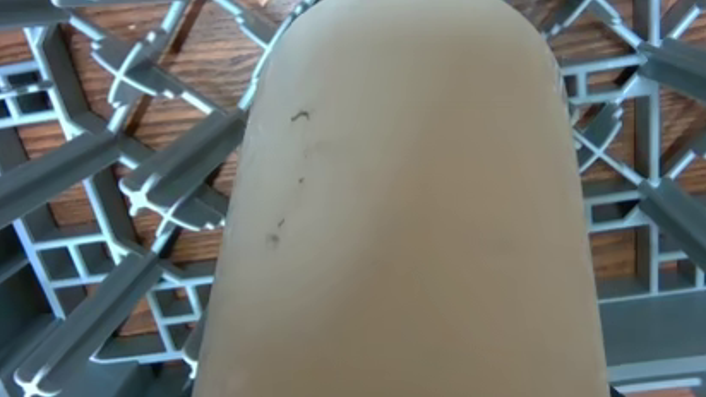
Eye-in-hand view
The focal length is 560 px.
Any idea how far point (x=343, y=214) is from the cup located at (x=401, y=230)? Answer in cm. Estimated: 0.8 centimeters.
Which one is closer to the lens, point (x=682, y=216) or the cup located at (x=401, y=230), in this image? I'd say the cup located at (x=401, y=230).
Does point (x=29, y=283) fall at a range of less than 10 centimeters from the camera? no
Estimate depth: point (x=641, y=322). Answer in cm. It's about 21.1 centimeters away.
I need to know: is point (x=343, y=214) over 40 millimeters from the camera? yes
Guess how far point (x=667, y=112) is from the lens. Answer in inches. About 8.1 inches from the camera.
